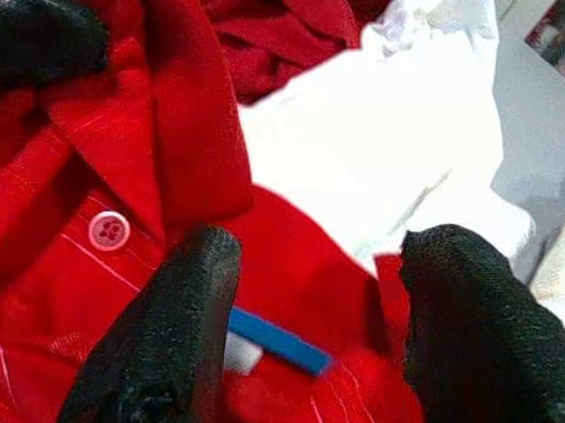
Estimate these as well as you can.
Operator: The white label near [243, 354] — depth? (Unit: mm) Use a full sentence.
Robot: From the lens, the white label near [243, 354] is about 137 mm away.
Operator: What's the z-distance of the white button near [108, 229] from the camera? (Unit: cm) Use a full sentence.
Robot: The white button near [108, 229] has a depth from the camera of 14.5 cm.
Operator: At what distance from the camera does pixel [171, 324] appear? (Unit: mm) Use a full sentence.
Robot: The camera is separated from pixel [171, 324] by 69 mm.
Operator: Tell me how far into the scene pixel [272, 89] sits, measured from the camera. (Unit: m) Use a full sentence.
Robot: In this image, the depth of pixel [272, 89] is roughly 0.299 m.
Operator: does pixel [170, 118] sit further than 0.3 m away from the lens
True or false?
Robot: False
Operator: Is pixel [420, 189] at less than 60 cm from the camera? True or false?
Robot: True
